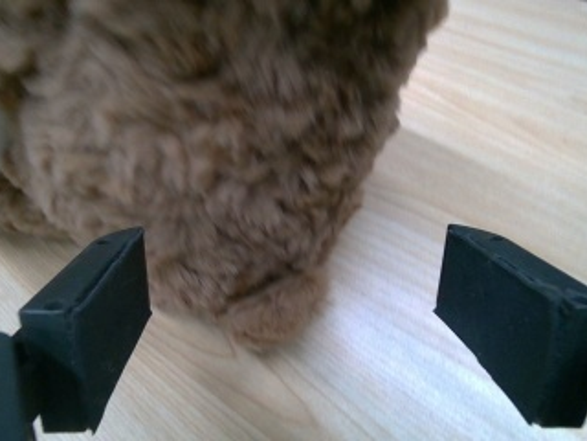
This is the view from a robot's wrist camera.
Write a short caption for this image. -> Open gripper near brown plush
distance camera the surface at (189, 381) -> Around 0.152 m.
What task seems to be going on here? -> The gripper seems to be reaching for, or letting go of, a fluffy brown plush object.
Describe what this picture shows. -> A fluffy brown plush object, likely a stuffed toy, rests on a light wood-grain surface, with two black gripper fingers at the sides of the view.
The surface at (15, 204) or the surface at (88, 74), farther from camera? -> I'd go with the surface at (15, 204).
